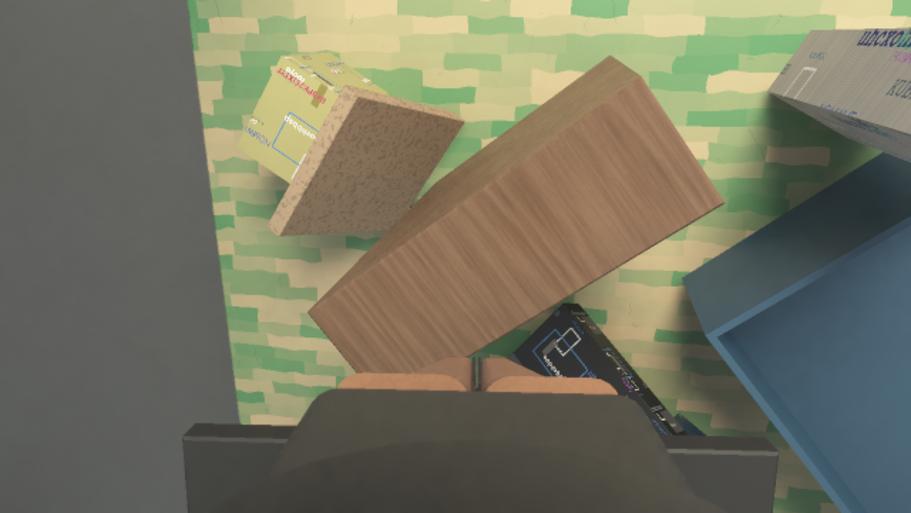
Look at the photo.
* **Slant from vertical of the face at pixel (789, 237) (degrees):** 0
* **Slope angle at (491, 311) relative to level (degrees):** 0
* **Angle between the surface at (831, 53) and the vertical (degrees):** 0
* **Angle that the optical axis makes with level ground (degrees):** 68
